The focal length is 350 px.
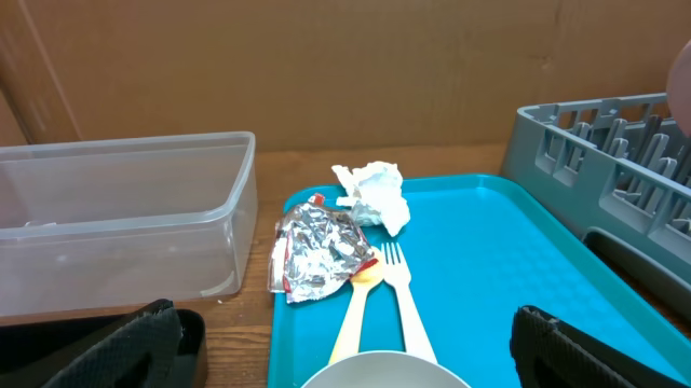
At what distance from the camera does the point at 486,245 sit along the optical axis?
0.37 metres

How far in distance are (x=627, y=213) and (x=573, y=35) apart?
0.35 m

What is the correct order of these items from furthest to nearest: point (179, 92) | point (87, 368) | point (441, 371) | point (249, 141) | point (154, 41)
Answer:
point (179, 92)
point (154, 41)
point (249, 141)
point (441, 371)
point (87, 368)

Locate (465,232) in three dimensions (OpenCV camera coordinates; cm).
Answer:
(13.3, 4.2, 39.4)

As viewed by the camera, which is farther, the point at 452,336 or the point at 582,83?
the point at 582,83

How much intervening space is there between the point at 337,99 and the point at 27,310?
1.513 feet

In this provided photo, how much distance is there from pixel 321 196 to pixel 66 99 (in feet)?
1.66

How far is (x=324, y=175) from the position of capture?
1.737 feet

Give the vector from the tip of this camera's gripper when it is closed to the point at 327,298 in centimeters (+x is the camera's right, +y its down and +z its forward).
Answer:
(-1.7, 5.9, 21.9)

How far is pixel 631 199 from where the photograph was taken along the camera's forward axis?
32.4 cm

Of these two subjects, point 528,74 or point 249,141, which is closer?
point 249,141

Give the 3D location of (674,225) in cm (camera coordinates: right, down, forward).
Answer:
(27.2, 2.6, 28.9)

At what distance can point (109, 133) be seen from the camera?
60.7cm

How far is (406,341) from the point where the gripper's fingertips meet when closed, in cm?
19.2

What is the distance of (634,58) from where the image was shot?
1.826ft

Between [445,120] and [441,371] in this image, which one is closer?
[441,371]

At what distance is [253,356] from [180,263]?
0.10 m

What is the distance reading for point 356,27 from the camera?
524 millimetres

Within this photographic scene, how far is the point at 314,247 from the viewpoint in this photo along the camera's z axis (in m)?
0.32

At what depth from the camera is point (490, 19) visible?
0.52m

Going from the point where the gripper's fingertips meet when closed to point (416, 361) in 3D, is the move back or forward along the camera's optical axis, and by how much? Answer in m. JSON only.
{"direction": "forward", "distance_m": 0.111}

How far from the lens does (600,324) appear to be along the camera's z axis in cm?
28.3

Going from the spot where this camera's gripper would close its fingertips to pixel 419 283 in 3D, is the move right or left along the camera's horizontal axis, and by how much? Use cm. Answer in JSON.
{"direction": "right", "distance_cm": 6.8}

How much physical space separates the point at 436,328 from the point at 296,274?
0.413 feet

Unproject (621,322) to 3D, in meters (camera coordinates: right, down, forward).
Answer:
(0.225, 0.105, 0.285)

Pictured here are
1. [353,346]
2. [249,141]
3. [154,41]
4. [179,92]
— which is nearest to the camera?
[353,346]
